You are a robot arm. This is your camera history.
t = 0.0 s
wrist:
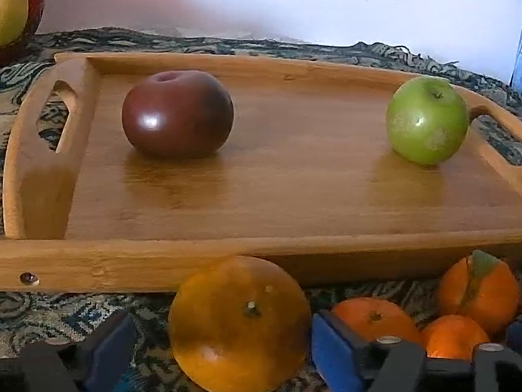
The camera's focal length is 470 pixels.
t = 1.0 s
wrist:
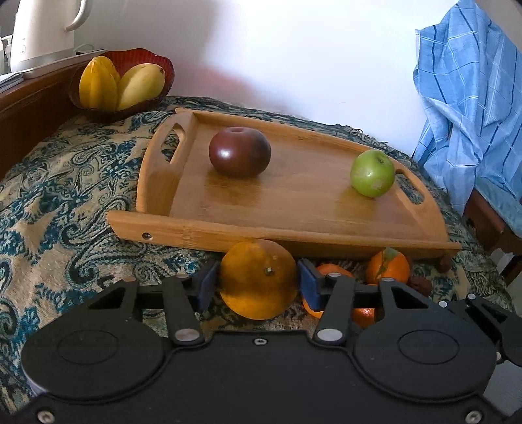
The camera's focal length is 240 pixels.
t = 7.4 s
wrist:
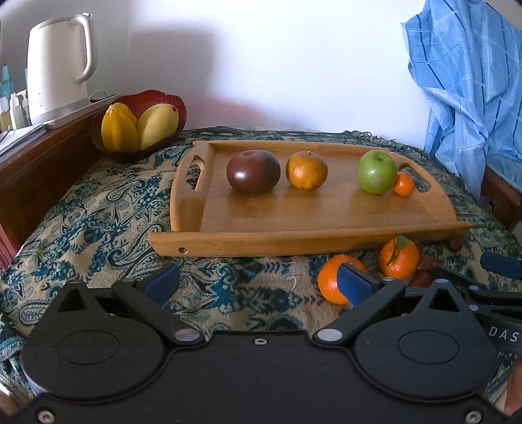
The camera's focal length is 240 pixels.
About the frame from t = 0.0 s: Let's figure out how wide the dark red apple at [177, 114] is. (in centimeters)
about 6.6 cm

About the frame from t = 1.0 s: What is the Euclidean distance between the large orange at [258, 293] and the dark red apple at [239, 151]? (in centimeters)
about 14.9 cm

